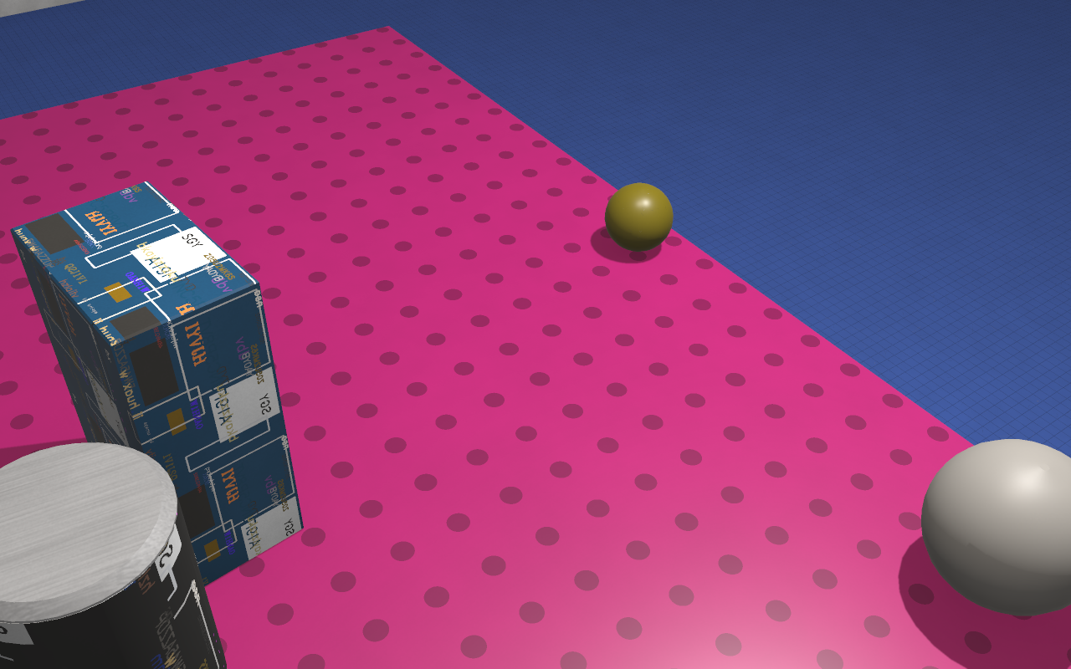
[INFO] closest between the box and the ball at 638,217: box
